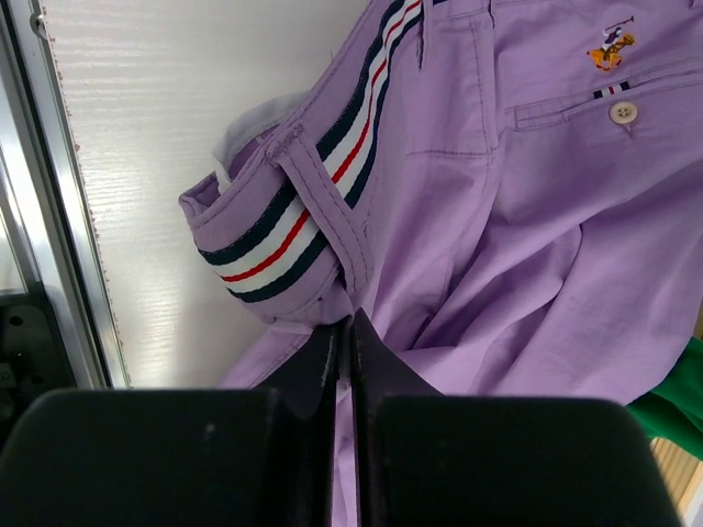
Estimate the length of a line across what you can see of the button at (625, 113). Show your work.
Physical size ≈ 1.6 cm
Opposite edges: (610, 113), (637, 113)
Size in the image = 637 - 610 = 27 px
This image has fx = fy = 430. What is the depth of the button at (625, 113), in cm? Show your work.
Distance from the camera = focal length · physical size / size in the image = 430 · 1.6 / 27 = 25.5 cm
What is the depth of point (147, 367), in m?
0.276
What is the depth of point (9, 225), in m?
0.222
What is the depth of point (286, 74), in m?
0.236
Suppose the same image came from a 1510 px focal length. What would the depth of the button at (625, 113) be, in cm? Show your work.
Distance from the camera = focal length · physical size / size in the image = 1510 · 1.6 / 27 = 89.5 cm
